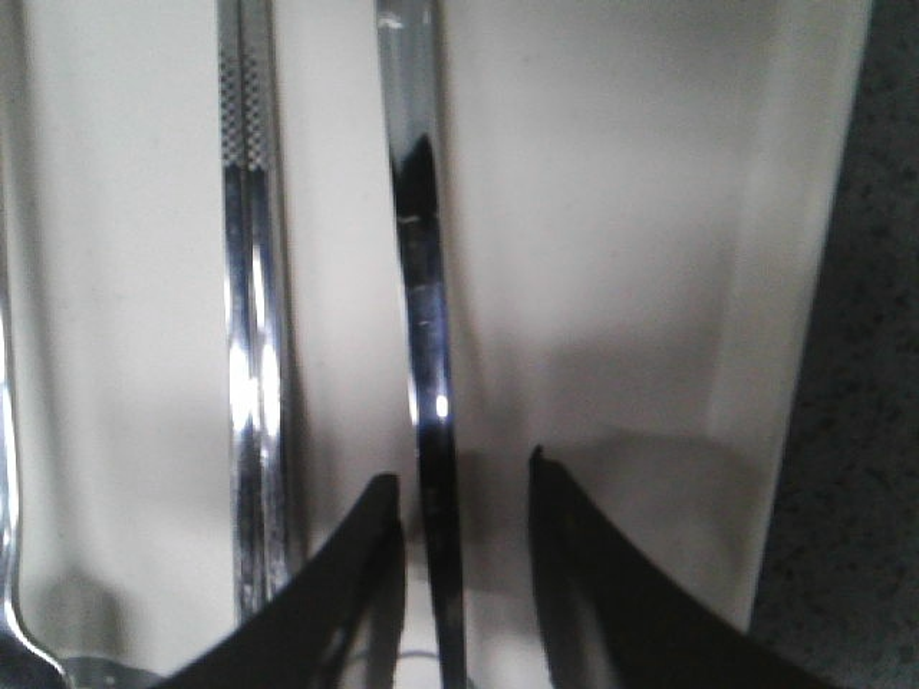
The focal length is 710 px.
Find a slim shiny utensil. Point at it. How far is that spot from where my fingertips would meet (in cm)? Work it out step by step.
Where the fingertips would meet: pixel (473, 521), depth ≈ 11.7 cm
Slim shiny utensil: pixel (253, 237), depth ≈ 12.1 cm
Ahead = object depth - fingertip depth = 12.1 - 11.7 = 0.4 cm
Right of the fingertips ≈ -3.8 cm
Down from the fingertips ≈ -4.7 cm
Straight-line distance = √(ahead² + right² + down²) = √(0.4² + (-3.8)² + (-4.7)²) = 6.1 cm
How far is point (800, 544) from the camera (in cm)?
12.4
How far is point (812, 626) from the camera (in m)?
0.13
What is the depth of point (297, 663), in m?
0.07
